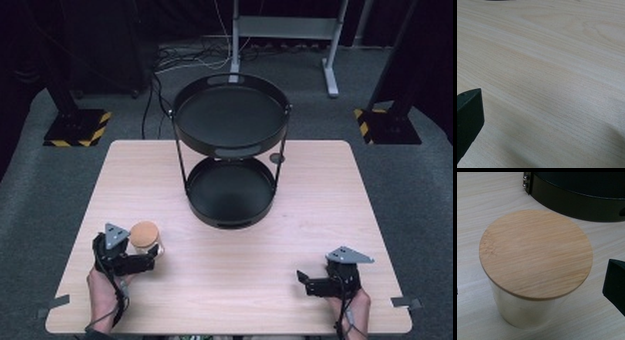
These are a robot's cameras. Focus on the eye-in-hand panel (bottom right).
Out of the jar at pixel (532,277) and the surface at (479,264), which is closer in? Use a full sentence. When the jar at pixel (532,277) and the surface at (479,264) are compared by distance to the camera, the closer is the jar at pixel (532,277).
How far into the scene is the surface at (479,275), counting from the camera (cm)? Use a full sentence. The surface at (479,275) is at a depth of 17.0 cm.
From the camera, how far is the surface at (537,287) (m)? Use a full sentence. In this image, the depth of the surface at (537,287) is roughly 0.078 m.
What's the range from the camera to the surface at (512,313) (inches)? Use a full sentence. Measured from the camera, the surface at (512,313) is 4.3 in away.
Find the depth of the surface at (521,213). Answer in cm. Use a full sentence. Along the camera's viewing axis, the surface at (521,213) is 11.5 cm out.
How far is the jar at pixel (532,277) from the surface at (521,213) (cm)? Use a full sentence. Measured in 3D, the distance from the jar at pixel (532,277) to the surface at (521,213) is 5.5 cm.
